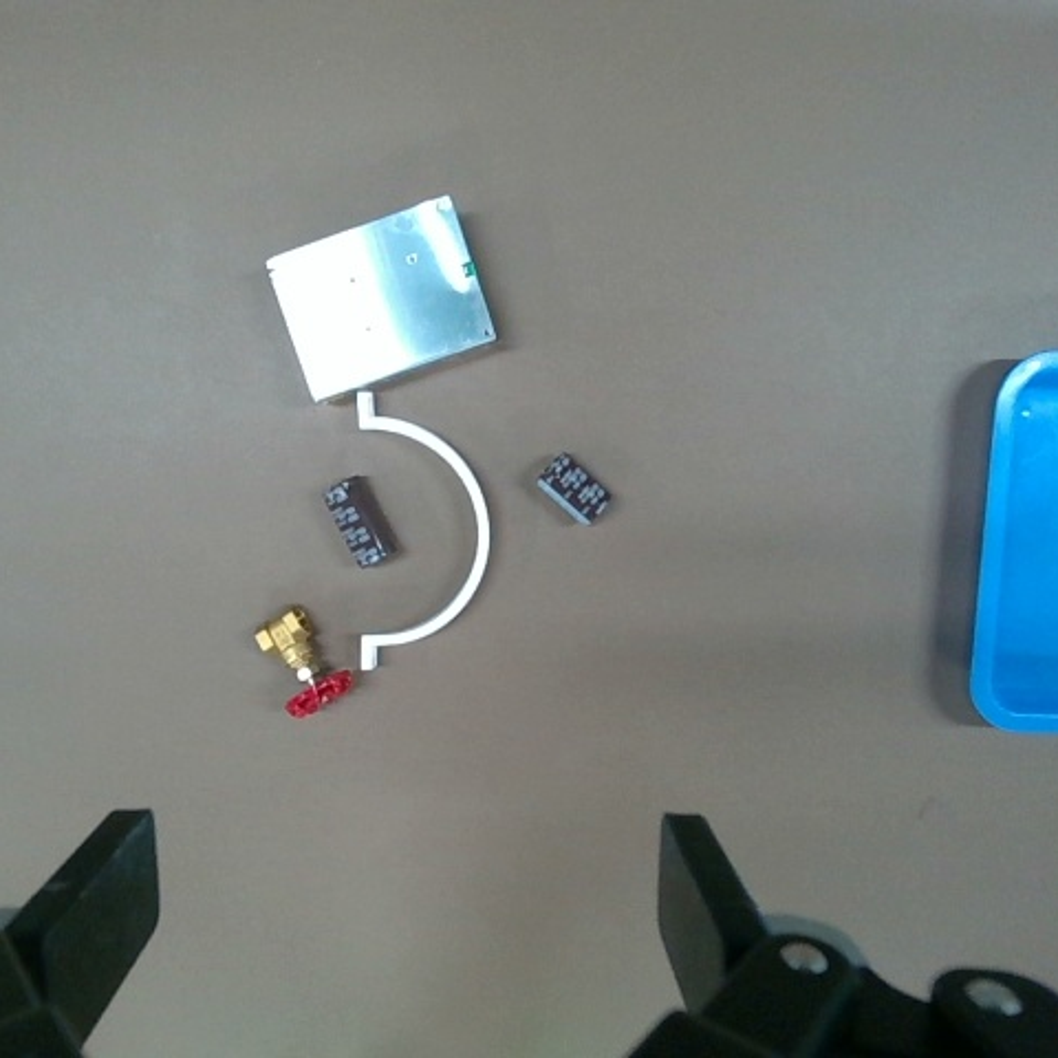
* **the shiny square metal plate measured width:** 5.1 inches
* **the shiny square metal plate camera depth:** 22.3 inches
